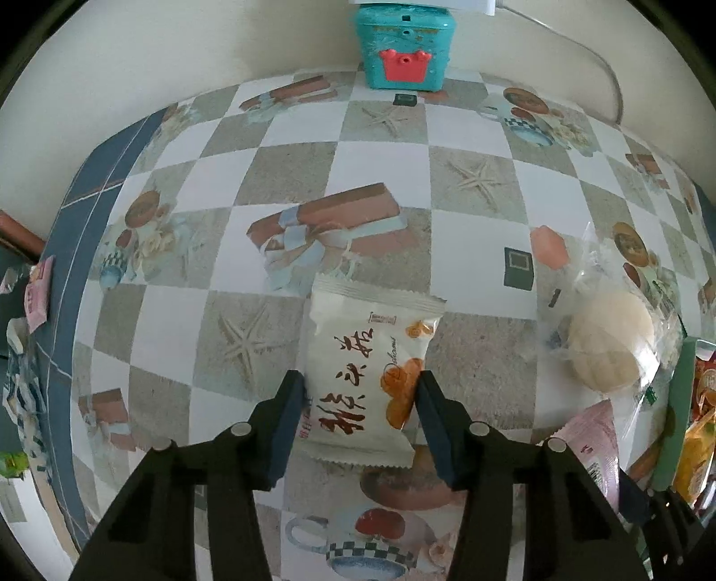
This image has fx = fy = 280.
I'd like to know the width of the white snack packet. Answer in centimeters. A rough figure will do.
about 5cm
I need to know which of the white snack packet and the bench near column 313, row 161 is farther from the camera.
the bench
